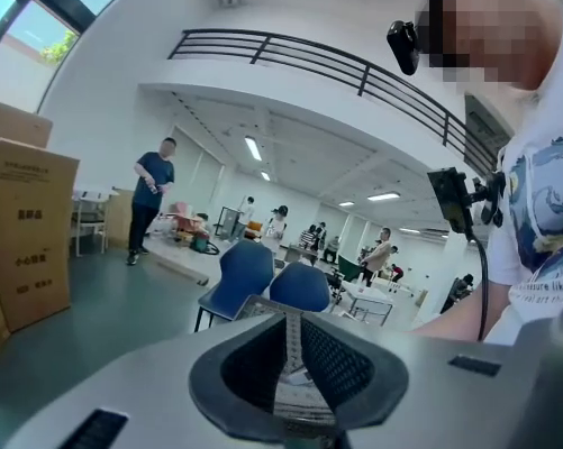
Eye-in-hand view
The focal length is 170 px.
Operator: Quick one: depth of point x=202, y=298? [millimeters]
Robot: 1055 mm
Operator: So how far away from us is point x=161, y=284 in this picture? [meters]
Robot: 1.710 m
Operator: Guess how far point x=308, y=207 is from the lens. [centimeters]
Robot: 499.3 cm
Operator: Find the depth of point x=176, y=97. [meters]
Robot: 2.571 m
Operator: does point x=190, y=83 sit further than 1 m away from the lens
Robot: yes
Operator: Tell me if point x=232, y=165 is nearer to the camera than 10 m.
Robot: yes
